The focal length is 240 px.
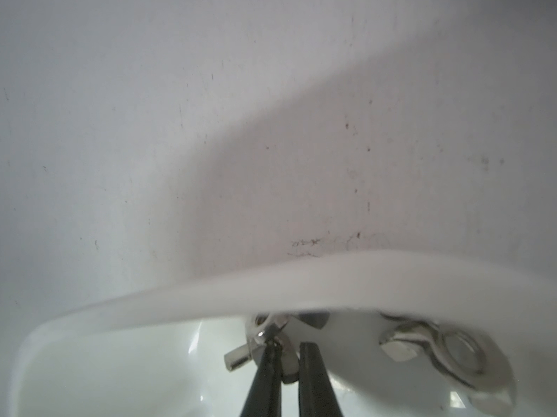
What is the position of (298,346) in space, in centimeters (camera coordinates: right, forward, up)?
(0.8, 10.0, -5.5)

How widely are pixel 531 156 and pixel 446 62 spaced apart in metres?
0.036

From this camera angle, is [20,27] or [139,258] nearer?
[139,258]

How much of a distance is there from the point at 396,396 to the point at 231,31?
0.497 ft

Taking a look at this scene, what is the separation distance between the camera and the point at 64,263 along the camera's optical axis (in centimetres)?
15.8

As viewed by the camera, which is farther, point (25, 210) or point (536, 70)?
point (25, 210)

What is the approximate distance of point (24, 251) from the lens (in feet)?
0.580

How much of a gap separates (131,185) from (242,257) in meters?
0.078

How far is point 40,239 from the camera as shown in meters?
0.167

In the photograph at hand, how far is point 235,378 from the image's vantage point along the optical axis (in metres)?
0.115

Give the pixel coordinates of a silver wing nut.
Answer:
(268, 335)

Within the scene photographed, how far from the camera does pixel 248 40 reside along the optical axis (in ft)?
0.331

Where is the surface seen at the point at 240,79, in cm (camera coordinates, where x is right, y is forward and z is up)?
(-1.7, 10.3, 5.2)

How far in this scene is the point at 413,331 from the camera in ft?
0.271

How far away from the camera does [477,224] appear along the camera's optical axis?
0.259 feet

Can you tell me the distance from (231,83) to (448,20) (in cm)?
7.8

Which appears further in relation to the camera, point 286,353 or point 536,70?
point 286,353

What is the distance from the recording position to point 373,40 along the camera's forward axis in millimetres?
86
